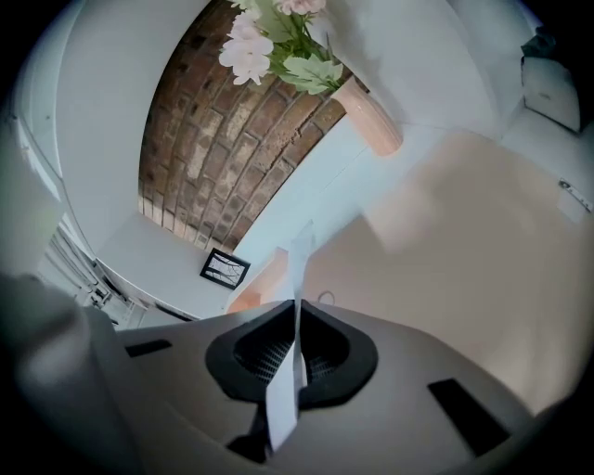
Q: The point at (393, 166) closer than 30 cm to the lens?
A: Yes.
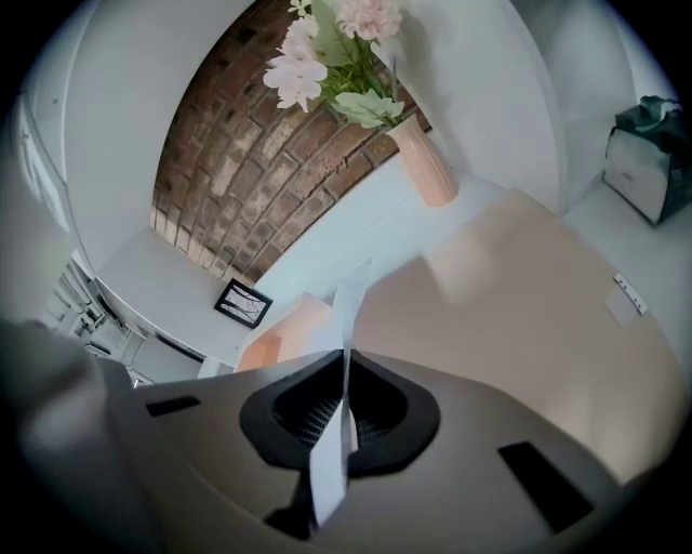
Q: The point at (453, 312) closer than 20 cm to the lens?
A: Yes.
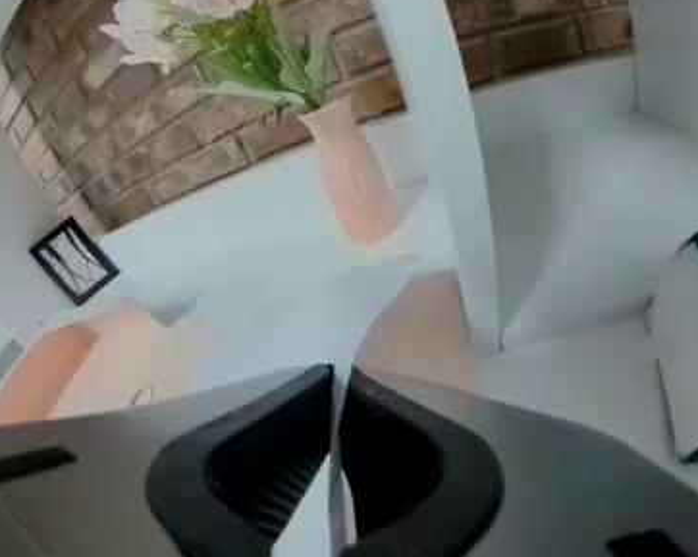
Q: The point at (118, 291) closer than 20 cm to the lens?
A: No.
